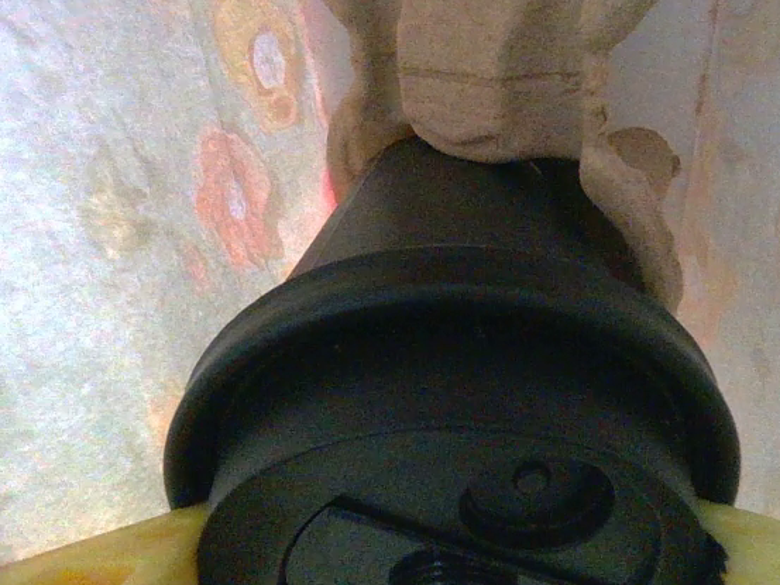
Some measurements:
- Relative to the brown pulp carrier seen at <494, 62>, does the takeout coffee seen at <452, 401> belong to the background or the foreground of the shot?
- the foreground
- If the camera's view of one object were obstructed by the other after lining them up, which would be doing the obstructing, the brown pulp carrier seen at <494, 62> or the takeout coffee seen at <452, 401>?
- the takeout coffee
